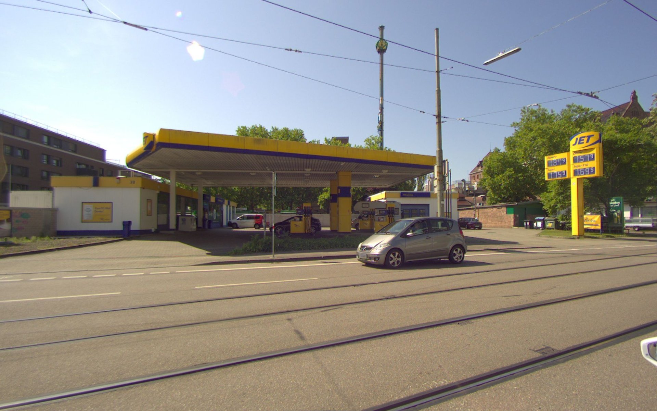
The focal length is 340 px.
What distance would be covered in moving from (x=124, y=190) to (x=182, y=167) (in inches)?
175

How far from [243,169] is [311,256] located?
44.2 ft

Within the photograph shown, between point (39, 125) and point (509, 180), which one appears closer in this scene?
point (509, 180)

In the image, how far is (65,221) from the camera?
68.3 ft

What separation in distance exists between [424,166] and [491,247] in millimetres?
8177

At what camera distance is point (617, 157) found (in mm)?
31624

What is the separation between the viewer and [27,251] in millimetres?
13785

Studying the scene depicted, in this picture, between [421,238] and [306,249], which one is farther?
[306,249]

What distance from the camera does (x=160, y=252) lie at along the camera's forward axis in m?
14.8

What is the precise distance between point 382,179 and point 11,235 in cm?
2757

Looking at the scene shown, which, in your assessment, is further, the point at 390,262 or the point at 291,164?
the point at 291,164

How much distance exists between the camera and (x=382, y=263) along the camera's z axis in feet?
37.0

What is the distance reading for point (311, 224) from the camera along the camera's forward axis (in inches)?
1061

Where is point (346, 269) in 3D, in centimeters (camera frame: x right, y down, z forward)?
(46, 176, 1006)

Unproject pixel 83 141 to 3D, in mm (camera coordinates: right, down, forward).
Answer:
(-52897, -13694, 72004)

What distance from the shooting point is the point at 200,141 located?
17.1m

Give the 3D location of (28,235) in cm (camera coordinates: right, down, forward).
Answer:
(-1716, 149, 1909)

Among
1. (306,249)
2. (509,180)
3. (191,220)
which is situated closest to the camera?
(306,249)

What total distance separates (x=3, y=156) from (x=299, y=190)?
46969mm

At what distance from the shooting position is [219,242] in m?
19.0

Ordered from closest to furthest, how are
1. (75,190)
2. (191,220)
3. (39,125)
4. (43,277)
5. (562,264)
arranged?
(43,277) → (562,264) → (75,190) → (191,220) → (39,125)

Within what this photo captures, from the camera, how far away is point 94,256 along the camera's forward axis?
13492 millimetres

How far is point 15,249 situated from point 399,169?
21.8m
